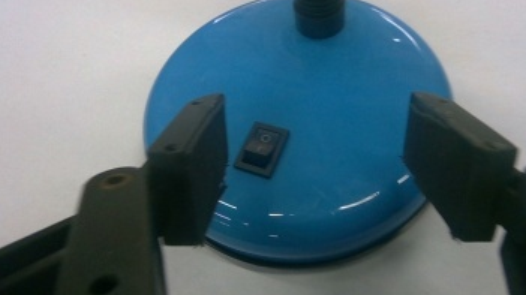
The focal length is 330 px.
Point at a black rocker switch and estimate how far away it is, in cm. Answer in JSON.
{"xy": [260, 154], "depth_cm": 12.0}
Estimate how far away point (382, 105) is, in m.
0.13
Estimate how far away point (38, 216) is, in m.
0.14
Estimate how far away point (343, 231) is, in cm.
11.2
